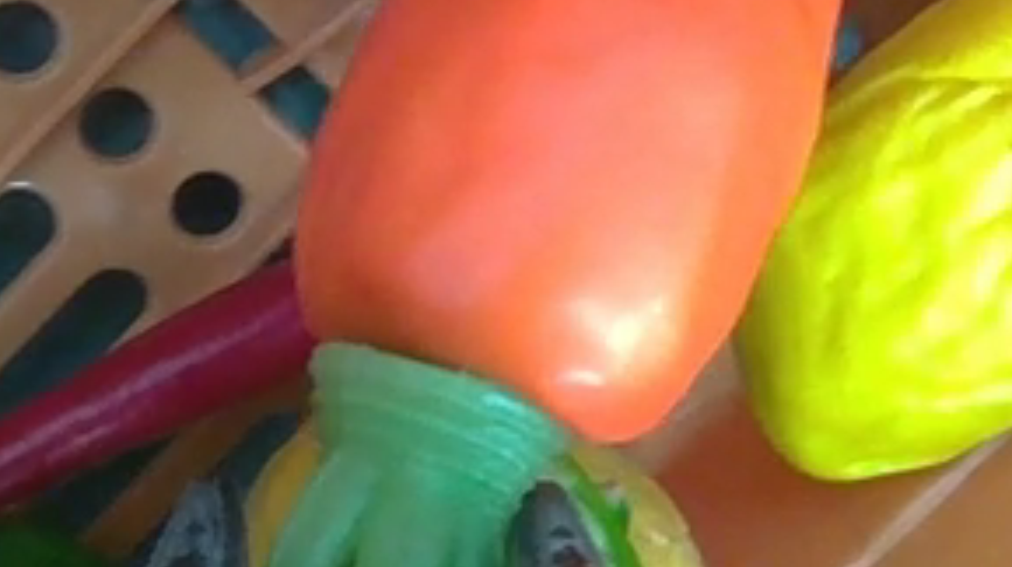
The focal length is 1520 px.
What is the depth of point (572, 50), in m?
0.125
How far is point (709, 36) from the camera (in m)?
0.127
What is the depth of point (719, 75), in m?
0.127
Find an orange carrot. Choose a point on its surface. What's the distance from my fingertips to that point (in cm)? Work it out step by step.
Where the fingertips would meet: pixel (385, 502), depth ≈ 14.9 cm
Orange carrot: pixel (583, 96), depth ≈ 12.4 cm
Ahead = object depth − fingertip depth = 12.4 − 14.9 = -2.5 cm
Right of the fingertips ≈ 1.6 cm
Down from the fingertips ≈ -3.6 cm
Total distance = √(ahead² + right² + down²) = √((-2.5)² + 1.6² + (-3.6)²) = 4.7 cm
